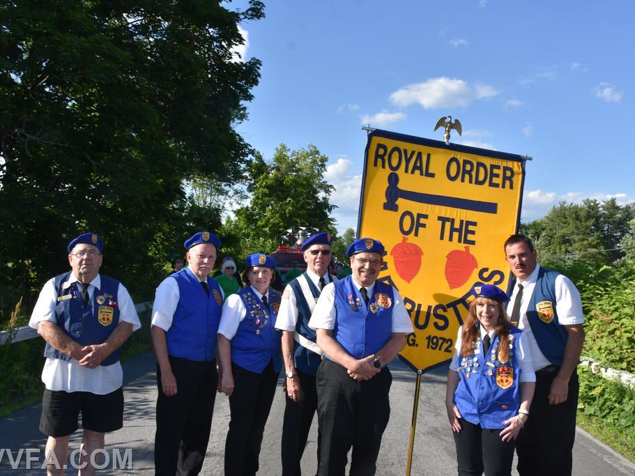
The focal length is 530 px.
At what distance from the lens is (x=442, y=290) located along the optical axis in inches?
174

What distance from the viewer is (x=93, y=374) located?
3683mm

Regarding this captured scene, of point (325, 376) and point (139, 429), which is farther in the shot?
point (139, 429)

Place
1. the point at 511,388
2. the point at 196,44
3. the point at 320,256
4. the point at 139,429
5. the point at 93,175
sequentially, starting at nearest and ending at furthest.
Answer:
the point at 511,388 → the point at 320,256 → the point at 139,429 → the point at 93,175 → the point at 196,44

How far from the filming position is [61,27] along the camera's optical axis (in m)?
9.58

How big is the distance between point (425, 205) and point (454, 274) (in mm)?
620

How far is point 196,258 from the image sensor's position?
13.2ft

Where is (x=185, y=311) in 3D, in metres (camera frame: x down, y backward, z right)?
(0.54, -3.89, -0.97)

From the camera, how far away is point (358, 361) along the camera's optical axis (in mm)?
3409

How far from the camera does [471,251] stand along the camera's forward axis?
14.5 feet

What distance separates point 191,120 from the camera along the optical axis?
14111mm

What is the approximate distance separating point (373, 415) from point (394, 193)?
5.91 feet

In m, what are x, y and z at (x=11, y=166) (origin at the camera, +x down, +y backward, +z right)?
(-1.50, -11.09, -6.38)

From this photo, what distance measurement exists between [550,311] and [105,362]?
3083mm

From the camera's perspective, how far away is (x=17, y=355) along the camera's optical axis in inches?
275

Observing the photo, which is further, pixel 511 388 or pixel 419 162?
pixel 419 162

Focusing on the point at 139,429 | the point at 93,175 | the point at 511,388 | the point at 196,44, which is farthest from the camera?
the point at 196,44

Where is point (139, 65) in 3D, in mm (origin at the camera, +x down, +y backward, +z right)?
(-4056, -12477, -4170)

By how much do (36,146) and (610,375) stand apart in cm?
1082

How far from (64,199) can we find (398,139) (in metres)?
8.44

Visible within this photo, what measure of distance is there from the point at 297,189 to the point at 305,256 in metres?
40.8

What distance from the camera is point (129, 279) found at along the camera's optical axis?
12.2 metres

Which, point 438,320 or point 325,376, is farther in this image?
point 438,320
